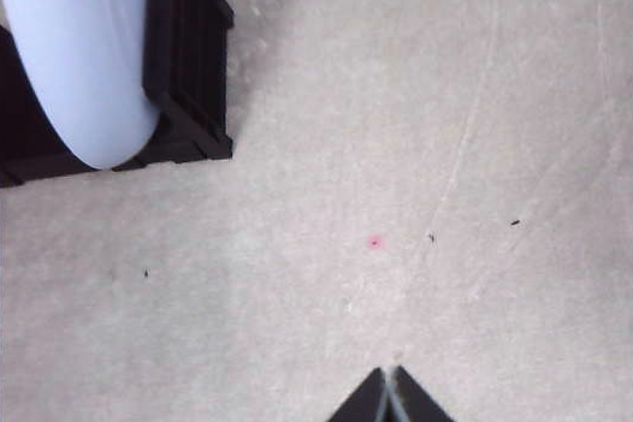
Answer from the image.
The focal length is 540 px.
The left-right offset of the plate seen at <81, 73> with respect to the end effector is 14.7 cm to the left.
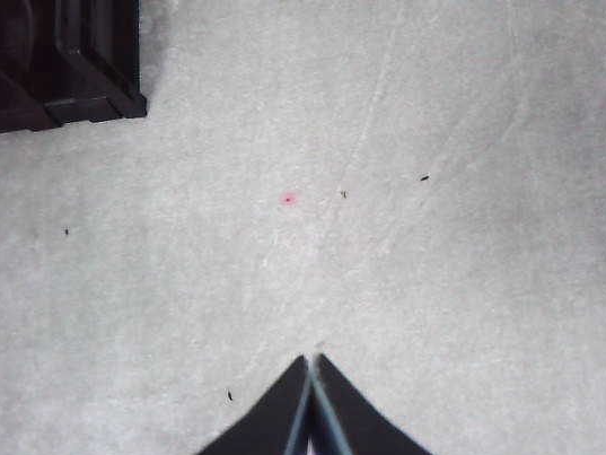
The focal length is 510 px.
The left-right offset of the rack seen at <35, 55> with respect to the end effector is 20.2 cm to the left.
